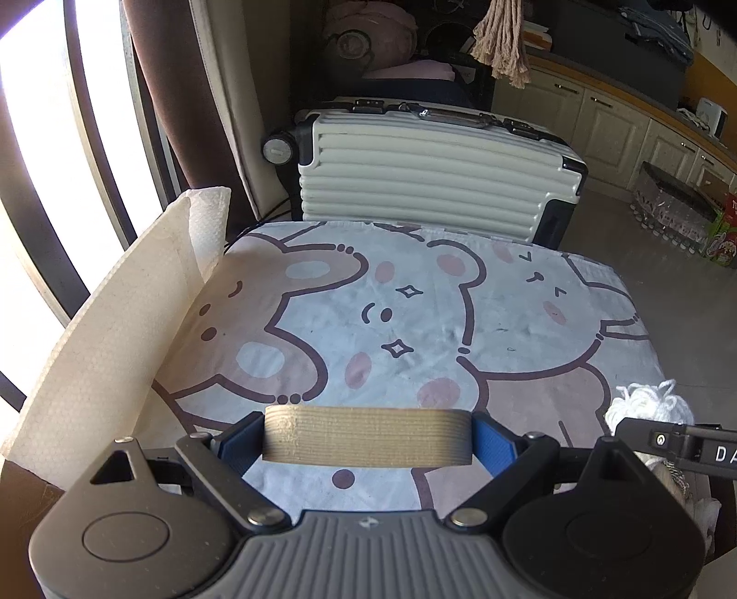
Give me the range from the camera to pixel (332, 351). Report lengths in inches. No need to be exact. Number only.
16
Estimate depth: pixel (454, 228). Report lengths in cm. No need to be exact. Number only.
56
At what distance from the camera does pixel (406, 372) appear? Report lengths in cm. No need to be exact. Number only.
39
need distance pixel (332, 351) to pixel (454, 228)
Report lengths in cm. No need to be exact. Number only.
32
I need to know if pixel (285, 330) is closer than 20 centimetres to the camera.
no
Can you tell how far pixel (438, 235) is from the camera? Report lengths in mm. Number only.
541
